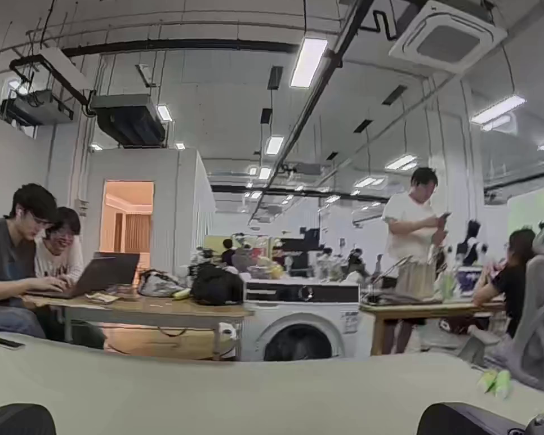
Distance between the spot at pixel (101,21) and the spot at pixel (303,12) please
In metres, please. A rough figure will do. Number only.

3.7

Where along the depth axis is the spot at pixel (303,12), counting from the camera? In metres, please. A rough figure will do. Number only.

5.0

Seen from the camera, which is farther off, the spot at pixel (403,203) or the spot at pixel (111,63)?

spot at pixel (111,63)

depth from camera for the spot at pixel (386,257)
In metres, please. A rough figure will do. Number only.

2.4

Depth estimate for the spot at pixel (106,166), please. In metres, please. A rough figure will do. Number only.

6.0

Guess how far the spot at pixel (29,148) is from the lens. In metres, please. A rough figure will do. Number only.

4.8

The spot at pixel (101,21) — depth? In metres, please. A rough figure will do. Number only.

4.7

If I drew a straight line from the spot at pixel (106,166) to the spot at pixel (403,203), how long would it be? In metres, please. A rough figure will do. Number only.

5.7

